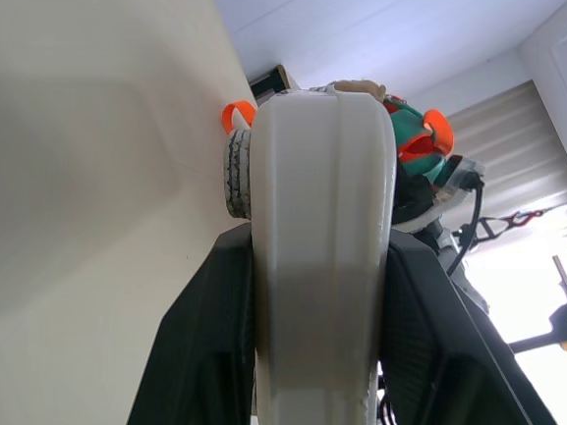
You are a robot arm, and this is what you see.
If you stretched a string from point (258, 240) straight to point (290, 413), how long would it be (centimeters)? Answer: 4.0 cm
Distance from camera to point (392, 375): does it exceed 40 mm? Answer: Yes
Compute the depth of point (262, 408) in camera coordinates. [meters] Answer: 0.086 m
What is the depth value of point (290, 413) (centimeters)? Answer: 8.3 cm
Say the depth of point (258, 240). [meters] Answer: 0.072 m
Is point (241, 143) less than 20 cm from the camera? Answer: Yes
